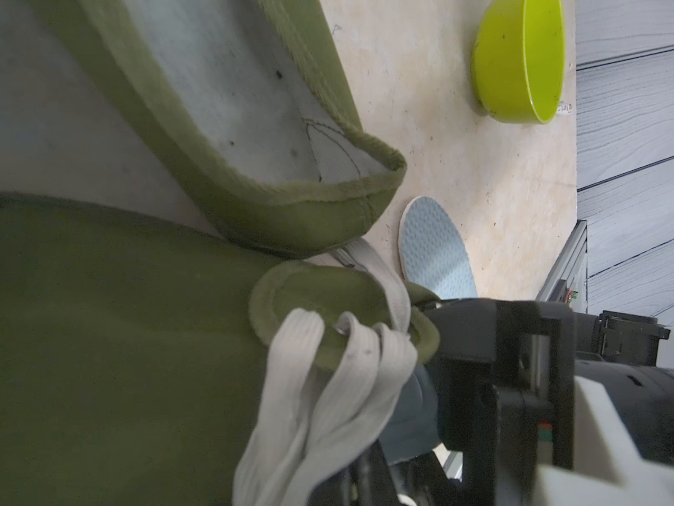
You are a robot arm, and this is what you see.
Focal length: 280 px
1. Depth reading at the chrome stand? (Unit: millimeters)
No chrome stand visible
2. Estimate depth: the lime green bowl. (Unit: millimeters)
217
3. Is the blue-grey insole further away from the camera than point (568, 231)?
No
